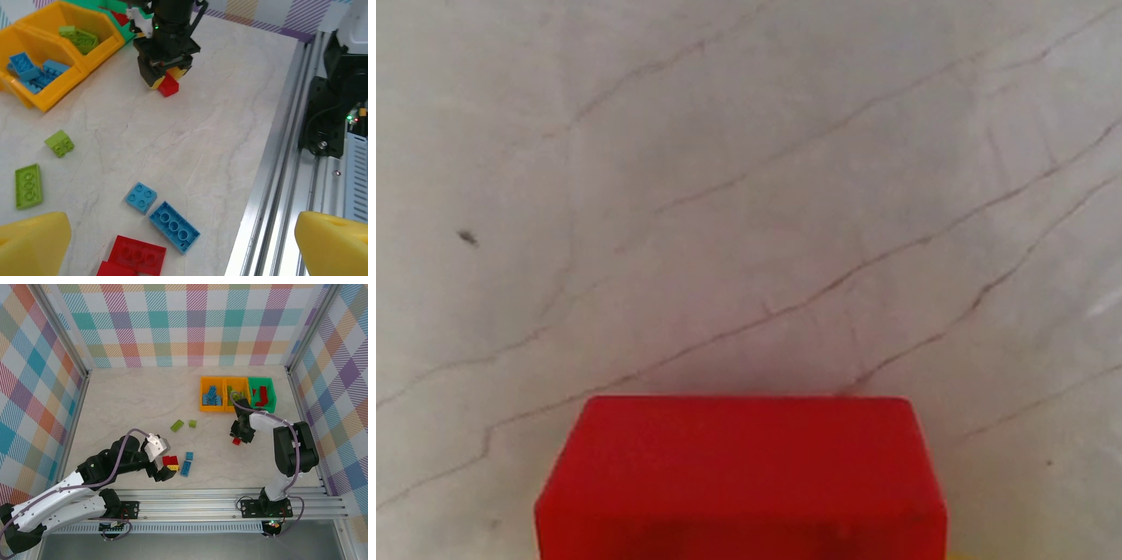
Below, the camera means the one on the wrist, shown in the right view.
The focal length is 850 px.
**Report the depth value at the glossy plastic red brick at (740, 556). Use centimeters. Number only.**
6.8

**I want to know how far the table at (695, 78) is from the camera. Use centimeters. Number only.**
8.0

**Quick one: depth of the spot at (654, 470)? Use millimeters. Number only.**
72

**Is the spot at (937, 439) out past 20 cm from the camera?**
Nope.

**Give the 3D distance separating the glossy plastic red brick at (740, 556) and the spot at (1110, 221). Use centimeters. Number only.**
4.6

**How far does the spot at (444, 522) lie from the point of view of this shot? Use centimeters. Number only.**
9.7

